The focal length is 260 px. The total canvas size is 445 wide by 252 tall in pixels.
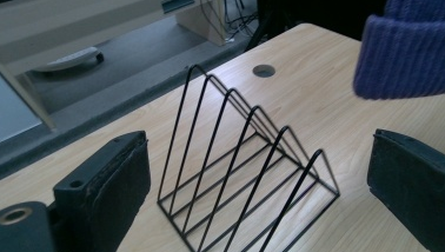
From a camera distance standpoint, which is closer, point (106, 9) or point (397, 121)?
point (397, 121)

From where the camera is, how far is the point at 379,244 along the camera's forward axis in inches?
11.42

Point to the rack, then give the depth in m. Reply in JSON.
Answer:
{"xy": [246, 174], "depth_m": 0.374}

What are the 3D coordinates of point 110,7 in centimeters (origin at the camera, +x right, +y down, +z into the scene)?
(-54.2, -57.2, 125.0)

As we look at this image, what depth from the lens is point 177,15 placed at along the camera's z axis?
2059 mm

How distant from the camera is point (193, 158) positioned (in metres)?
0.403

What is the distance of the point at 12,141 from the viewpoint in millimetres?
1239

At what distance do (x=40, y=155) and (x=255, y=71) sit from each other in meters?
1.201

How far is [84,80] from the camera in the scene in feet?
5.321

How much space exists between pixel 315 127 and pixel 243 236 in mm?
219

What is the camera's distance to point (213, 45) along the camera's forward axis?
5.938 feet

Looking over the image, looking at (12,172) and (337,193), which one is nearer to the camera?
(337,193)

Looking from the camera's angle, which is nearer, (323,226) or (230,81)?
(323,226)

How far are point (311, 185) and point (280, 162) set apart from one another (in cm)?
5.6

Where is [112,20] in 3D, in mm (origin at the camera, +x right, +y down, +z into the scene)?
(-546, -525, 1287)

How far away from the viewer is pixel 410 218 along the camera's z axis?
7.2 cm

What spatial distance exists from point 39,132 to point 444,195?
156.6 centimetres

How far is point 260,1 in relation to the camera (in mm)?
1529
